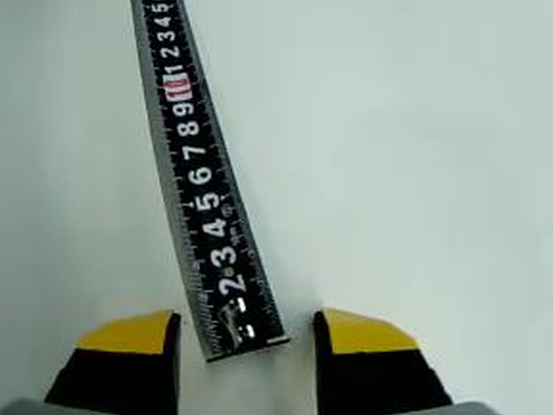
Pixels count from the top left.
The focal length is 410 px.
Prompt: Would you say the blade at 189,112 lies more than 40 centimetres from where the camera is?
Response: no

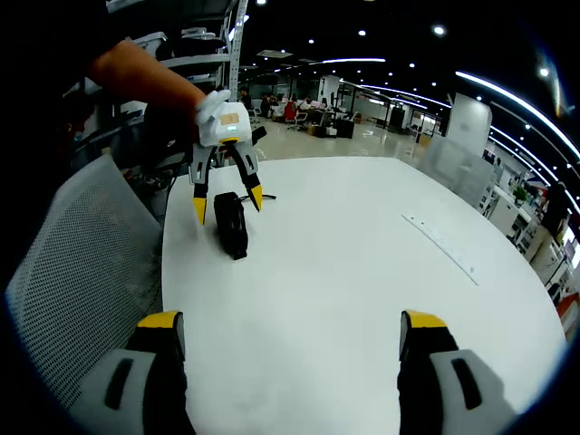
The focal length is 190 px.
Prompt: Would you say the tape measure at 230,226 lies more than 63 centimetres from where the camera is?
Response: no

